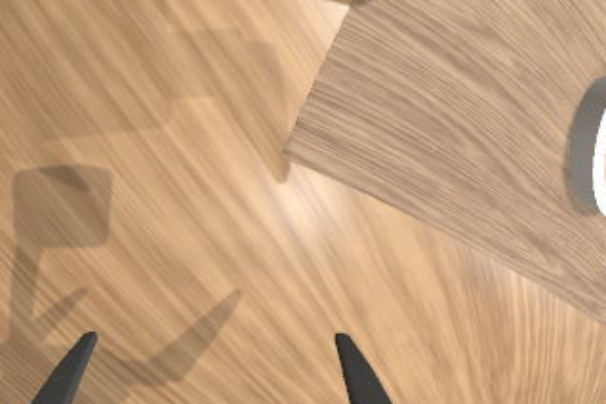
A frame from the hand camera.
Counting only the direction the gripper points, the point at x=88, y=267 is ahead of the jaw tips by 8.2 cm.
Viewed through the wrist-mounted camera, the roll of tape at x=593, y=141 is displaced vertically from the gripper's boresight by 7.4 cm up.
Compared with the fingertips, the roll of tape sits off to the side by 23.1 cm right.
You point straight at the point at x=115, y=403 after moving 10.5 cm left and 16.1 cm down.
